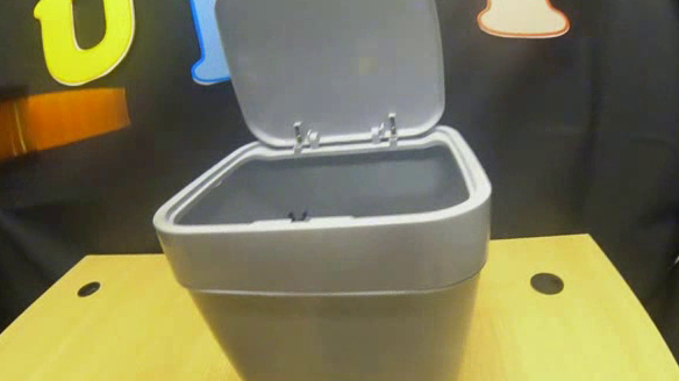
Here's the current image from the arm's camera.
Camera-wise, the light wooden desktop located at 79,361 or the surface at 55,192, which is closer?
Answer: The light wooden desktop located at 79,361
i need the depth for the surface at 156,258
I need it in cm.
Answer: 70.5 cm
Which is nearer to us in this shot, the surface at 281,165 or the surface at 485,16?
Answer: The surface at 281,165
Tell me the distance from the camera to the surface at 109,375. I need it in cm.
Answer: 38.8 cm
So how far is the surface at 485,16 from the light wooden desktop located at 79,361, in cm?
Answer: 86.7 cm
